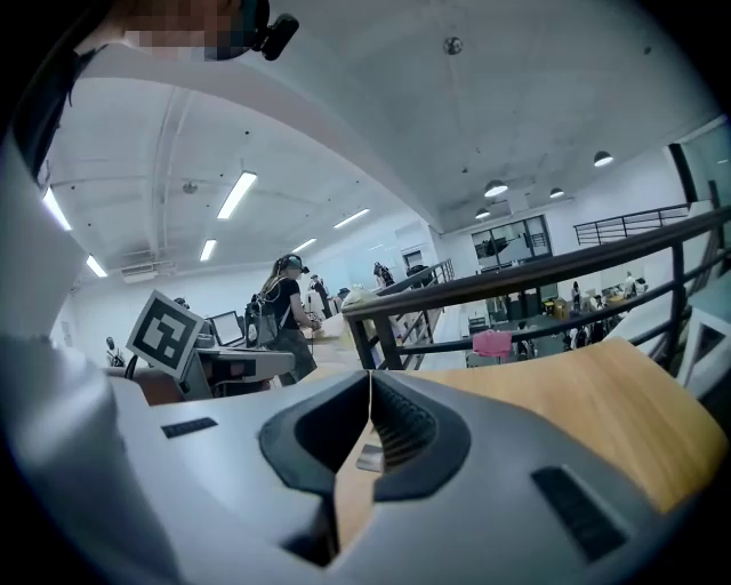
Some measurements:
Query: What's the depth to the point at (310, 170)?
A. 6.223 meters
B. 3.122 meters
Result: B.
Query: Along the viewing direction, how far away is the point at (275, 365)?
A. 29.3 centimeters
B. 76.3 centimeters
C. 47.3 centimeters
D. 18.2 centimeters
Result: D.
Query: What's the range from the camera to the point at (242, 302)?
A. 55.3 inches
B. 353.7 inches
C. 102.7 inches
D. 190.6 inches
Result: D.
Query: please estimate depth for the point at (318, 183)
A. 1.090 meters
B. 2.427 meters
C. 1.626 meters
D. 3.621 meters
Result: D.
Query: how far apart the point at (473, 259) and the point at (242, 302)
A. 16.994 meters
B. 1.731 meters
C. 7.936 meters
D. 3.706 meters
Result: C.
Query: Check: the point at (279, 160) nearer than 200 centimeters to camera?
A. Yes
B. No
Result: B.
